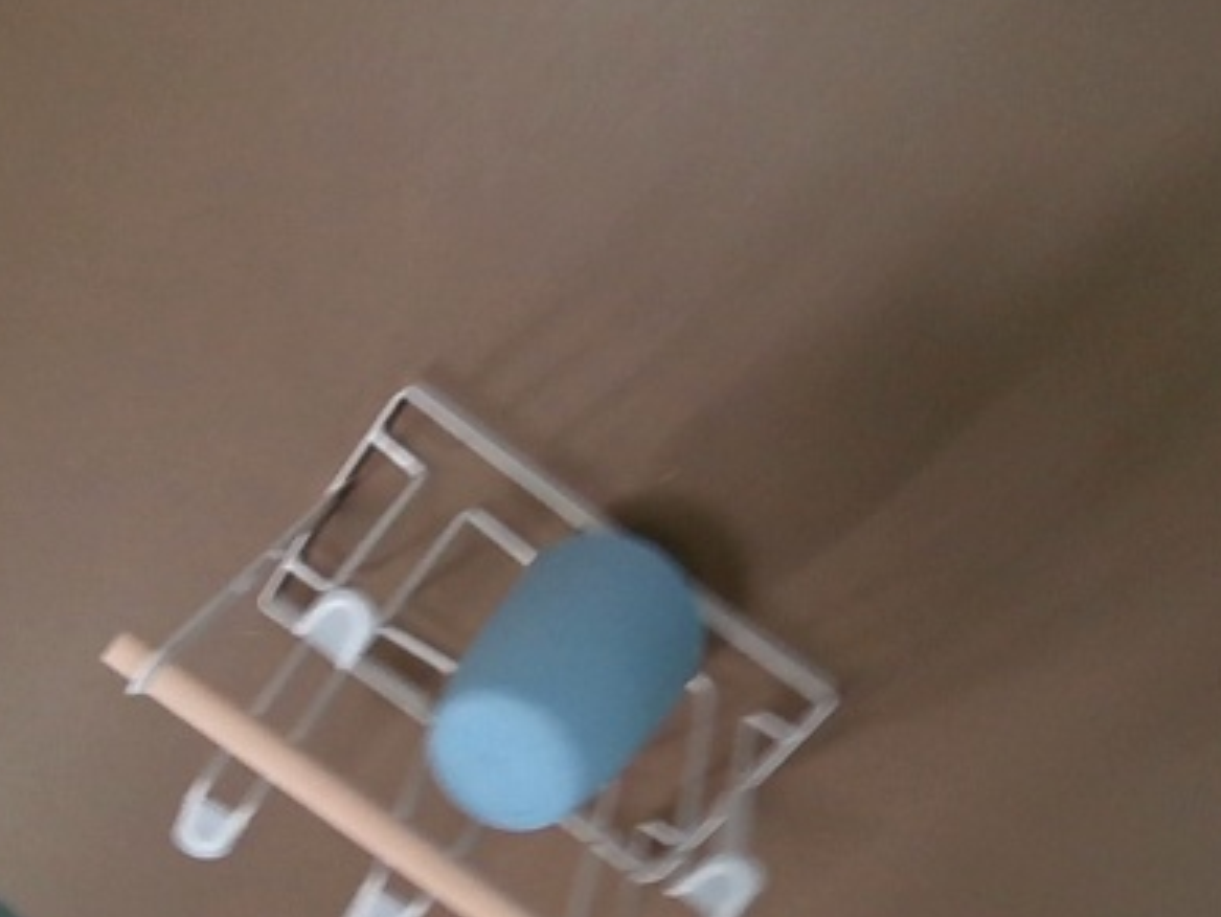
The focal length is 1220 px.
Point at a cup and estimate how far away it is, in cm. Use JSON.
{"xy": [569, 683], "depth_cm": 38.1}
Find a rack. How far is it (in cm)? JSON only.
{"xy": [450, 441], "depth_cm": 51.9}
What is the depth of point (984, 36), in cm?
41.0
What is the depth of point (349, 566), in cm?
55.3
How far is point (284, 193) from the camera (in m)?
0.49
